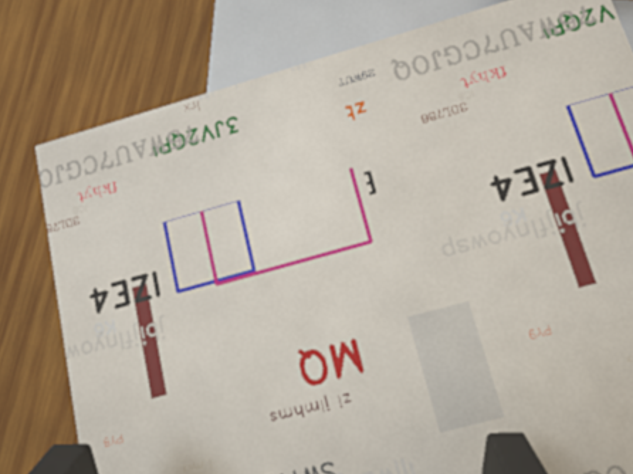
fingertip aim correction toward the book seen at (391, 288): Right by 2.4 centimetres; up by 2.5 centimetres.
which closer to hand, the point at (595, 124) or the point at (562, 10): The point at (595, 124).
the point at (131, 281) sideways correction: Left by 4.7 centimetres.
